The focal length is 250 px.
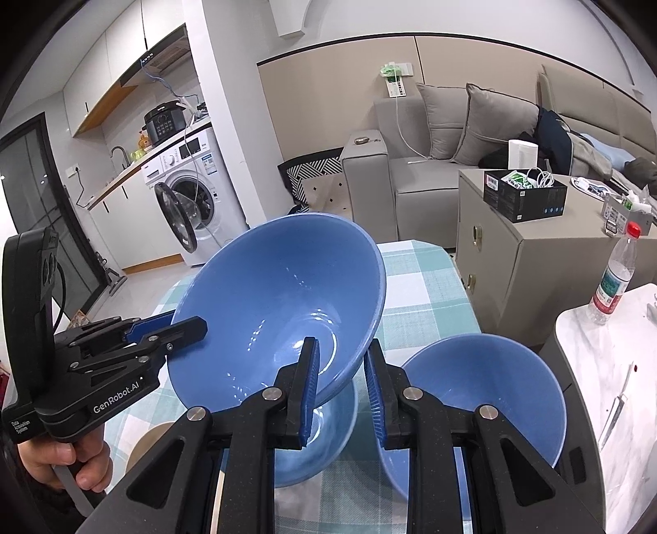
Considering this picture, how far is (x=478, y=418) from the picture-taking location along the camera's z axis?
0.063 m

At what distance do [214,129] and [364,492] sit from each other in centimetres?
146.6

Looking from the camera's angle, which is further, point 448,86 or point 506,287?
point 448,86

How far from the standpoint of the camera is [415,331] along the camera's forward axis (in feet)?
1.099

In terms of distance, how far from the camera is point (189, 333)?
159 mm

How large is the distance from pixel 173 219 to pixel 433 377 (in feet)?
5.376

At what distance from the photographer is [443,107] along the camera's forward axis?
1004mm

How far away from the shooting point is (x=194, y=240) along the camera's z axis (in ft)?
3.841

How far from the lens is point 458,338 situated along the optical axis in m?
0.216

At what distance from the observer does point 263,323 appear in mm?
217

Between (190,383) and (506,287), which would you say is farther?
(506,287)

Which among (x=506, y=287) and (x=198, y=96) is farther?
(x=198, y=96)

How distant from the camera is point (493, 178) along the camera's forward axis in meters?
0.421

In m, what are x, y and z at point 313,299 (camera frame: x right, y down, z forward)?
(-0.023, 0.013, 0.214)

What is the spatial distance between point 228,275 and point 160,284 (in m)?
1.882

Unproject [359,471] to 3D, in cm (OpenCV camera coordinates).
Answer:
(2.0, 19.6, 21.1)

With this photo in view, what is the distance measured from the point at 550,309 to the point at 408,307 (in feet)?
1.386

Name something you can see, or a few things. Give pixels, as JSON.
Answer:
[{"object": "white marble-patterned tabletop", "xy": [596, 370]}, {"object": "red cap", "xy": [634, 230]}]
